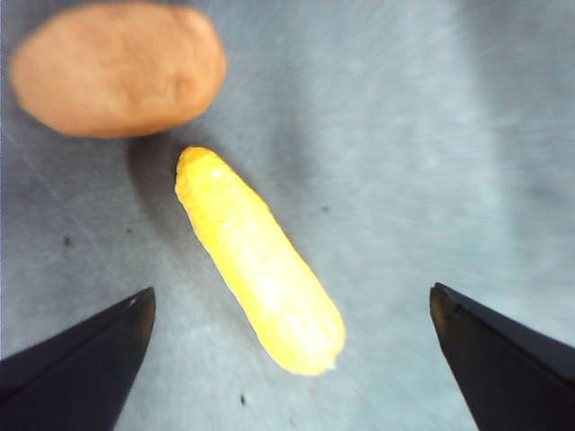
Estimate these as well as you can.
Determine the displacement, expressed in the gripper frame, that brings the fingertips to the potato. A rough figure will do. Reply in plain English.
You'd move 7 cm to the left, 7 cm up and 7 cm forward.

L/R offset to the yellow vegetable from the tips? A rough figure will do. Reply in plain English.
Just about 2 cm to the left.

